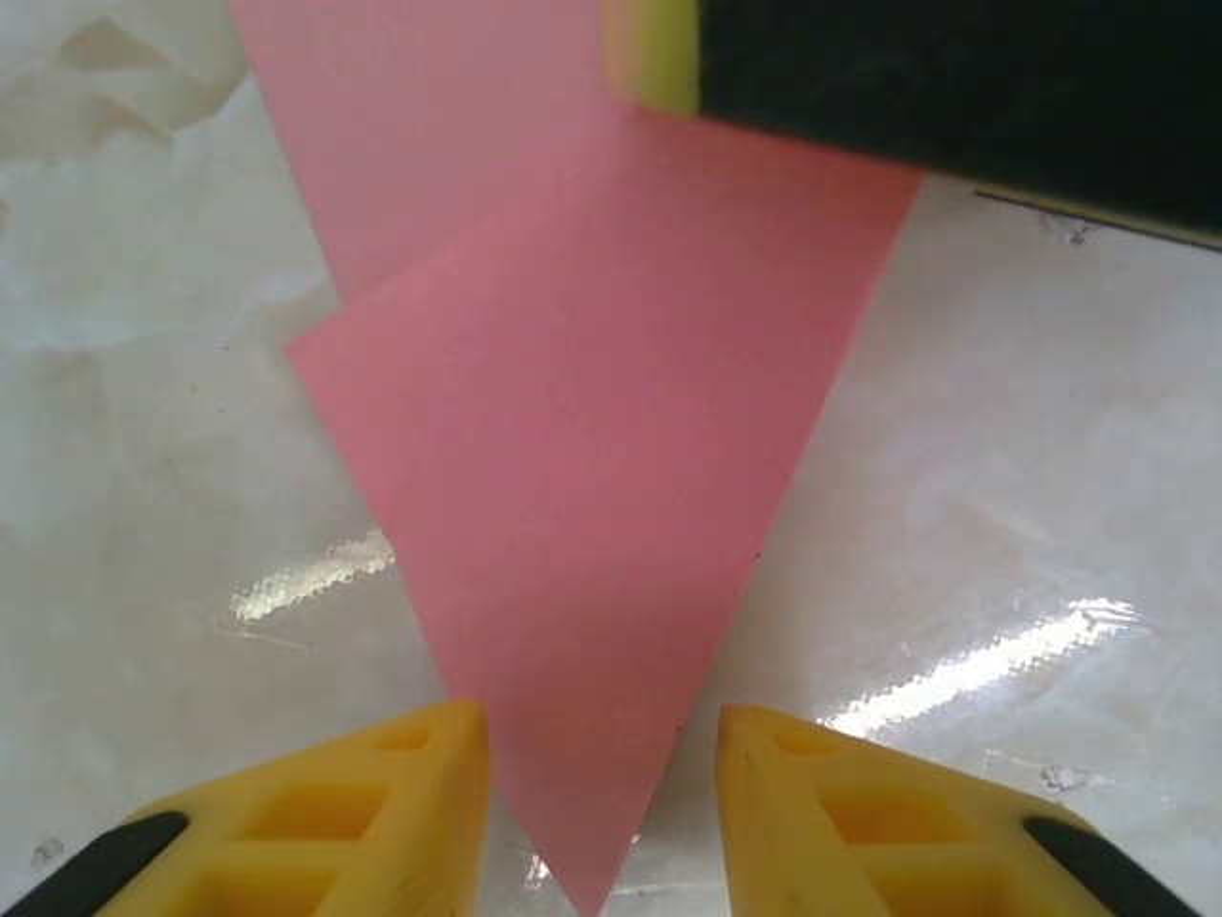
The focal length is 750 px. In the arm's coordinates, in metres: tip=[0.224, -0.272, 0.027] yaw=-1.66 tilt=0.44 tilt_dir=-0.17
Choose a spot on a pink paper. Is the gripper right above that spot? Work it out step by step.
Pink paper: pixel (413, 106)
Where the gripper would land: (600, 694)
Offset right in the picture: about -0.027 m
Offset up in the picture: about 0.086 m
Picture right, in the arm's axes = (cos(yaw), sin(yaw)) = (cos(-1.66), sin(-1.66)) = (-0.089, -0.996)
Picture up, in the arm's axes = (-sin(yaw), cos(yaw)) = (0.996, -0.089)
Move = offset right * picture right + offset up * picture up = -0.027 * (-0.089, -0.996) + 0.086 * (0.996, -0.089) = (0.088, 0.019) m
New position = tip + move = (0.224, -0.272) + (0.088, 0.019) = (0.312, -0.253) m
Length of the move = sqrt(0.088^2 + 0.019^2) = 0.090 m
Lined up (within 0.02 m)? 0.090 >= 0.02, so no
